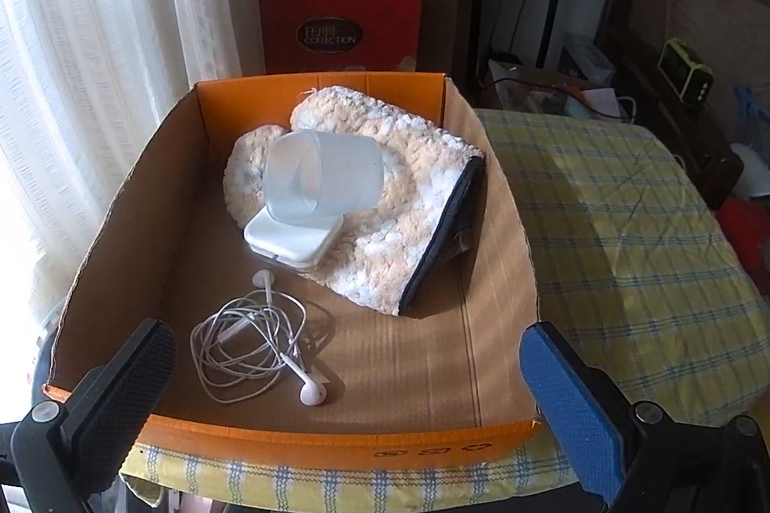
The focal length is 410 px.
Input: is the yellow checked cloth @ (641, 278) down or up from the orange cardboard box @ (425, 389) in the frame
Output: Up
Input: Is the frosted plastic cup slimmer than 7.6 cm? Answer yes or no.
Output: Yes
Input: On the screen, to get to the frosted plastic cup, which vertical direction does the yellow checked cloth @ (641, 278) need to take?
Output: Up
